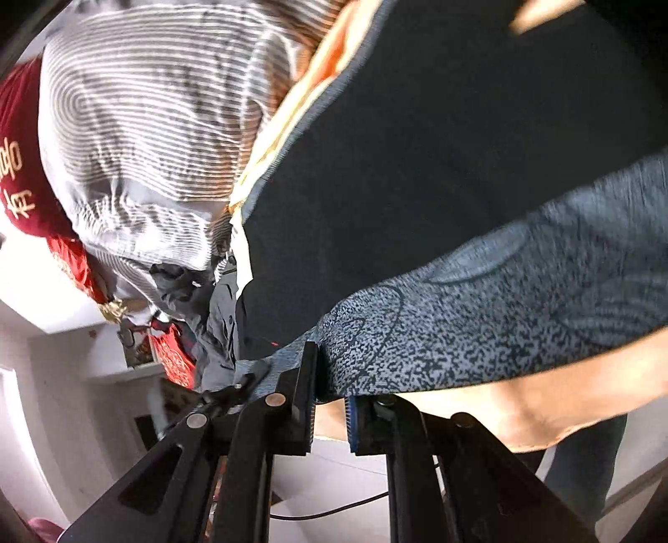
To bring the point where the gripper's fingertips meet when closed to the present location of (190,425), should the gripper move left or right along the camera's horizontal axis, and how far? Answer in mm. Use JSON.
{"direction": "left", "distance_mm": 45}

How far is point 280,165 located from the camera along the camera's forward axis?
320mm

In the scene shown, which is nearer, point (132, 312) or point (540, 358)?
point (540, 358)

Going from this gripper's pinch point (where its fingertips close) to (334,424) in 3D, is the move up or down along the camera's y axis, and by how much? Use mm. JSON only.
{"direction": "down", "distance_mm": 160}

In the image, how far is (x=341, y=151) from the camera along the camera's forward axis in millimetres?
221

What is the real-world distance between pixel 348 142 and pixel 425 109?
3.49 inches

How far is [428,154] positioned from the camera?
0.144 metres

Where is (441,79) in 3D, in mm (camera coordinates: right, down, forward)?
(77, -140, 121)

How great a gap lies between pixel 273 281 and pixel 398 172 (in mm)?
221

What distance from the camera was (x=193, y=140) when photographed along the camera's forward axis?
1.102ft

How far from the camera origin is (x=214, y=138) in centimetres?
34.5

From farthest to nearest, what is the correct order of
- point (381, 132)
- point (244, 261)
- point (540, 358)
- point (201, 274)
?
1. point (201, 274)
2. point (244, 261)
3. point (381, 132)
4. point (540, 358)

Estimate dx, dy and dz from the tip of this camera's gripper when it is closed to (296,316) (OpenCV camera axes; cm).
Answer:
(-3.9, 0.2, 16.7)

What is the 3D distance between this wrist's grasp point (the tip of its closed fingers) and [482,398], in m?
0.119

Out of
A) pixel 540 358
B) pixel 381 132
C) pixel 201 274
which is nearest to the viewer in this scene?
pixel 540 358

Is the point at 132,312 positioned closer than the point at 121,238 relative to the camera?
No

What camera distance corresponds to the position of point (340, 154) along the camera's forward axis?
0.222 m

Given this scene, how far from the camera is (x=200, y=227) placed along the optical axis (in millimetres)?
530

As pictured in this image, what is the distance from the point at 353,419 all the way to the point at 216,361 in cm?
76.9

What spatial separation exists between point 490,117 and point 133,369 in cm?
337.5

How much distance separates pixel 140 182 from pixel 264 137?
29.0cm

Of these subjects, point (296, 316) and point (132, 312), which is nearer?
point (296, 316)

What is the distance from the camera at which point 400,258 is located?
0.173 m

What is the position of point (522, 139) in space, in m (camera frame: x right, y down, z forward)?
(0.101, -0.075, 0.089)

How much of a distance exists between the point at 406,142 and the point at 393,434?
0.176 metres

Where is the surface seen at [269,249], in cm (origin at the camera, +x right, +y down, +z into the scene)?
(-8.2, -4.6, 34.3)

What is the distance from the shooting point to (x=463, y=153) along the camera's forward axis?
0.400 ft
